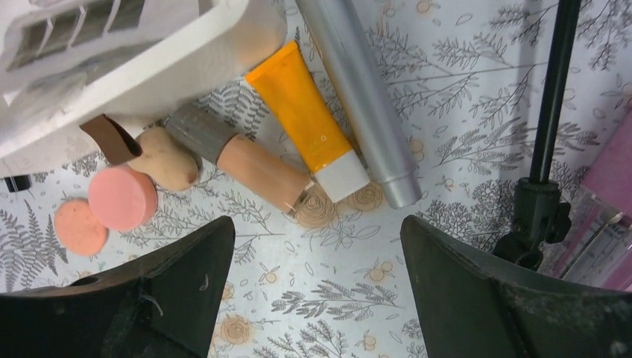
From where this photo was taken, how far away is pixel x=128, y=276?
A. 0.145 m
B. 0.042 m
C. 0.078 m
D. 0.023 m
C

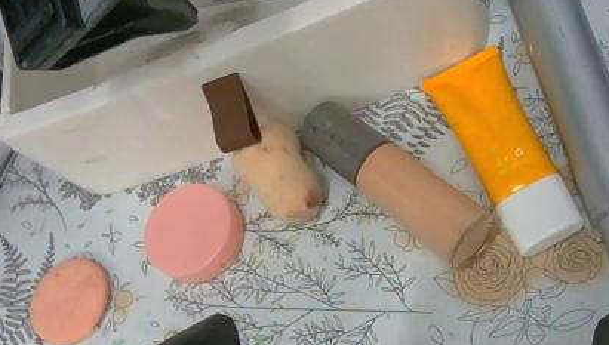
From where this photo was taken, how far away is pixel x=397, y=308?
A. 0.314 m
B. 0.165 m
A

